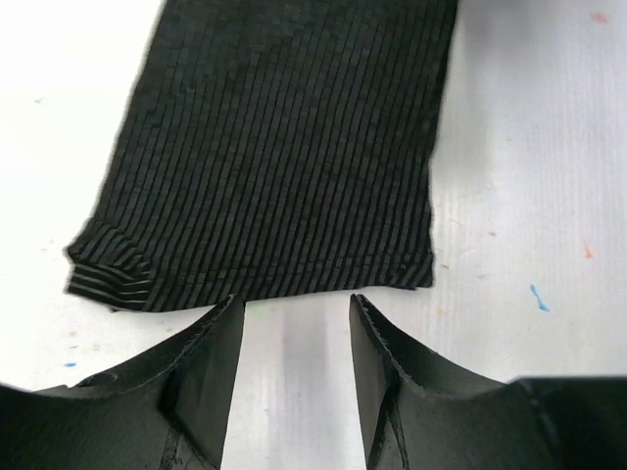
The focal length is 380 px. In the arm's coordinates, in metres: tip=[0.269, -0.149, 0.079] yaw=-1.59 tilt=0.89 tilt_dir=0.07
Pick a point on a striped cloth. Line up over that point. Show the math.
Striped cloth: pixel (268, 175)
Where the gripper would land: (315, 287)
Offset right in the picture ≈ -0.026 m
Offset up in the picture ≈ 0.062 m
Picture right, in the arm's axes = (cos(yaw), sin(yaw)) = (cos(-1.59), sin(-1.59)) = (-0.019, -1.000)
Picture up, in the arm's axes = (-sin(yaw), cos(yaw)) = (1.000, -0.019)
Move = offset right * picture right + offset up * picture up = -0.026 * (-0.019, -1.000) + 0.062 * (1.000, -0.019) = (0.062, 0.025) m
Goal = tip + move = (0.269, -0.149) + (0.062, 0.025) = (0.331, -0.124) m
Length of the move = sqrt(0.062^2 + 0.025^2) = 0.067 m
Lined up to begin with (within 0.02 m)? 0.067 >= 0.02, so no
